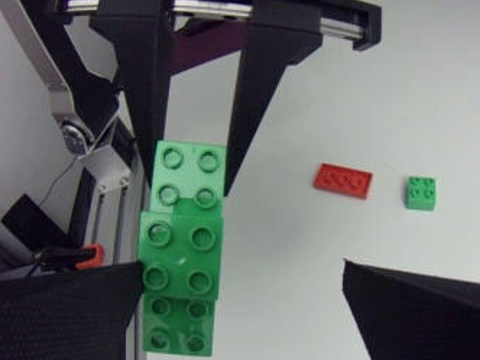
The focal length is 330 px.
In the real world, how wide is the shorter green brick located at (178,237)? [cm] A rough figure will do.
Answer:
Looks like 3cm.
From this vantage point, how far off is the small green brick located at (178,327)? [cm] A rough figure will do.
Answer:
Approximately 13cm.
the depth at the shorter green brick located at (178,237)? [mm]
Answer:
The camera is 125mm from the shorter green brick located at (178,237).
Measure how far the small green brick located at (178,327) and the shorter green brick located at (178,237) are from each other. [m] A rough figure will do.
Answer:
About 0.04m, straight-line.
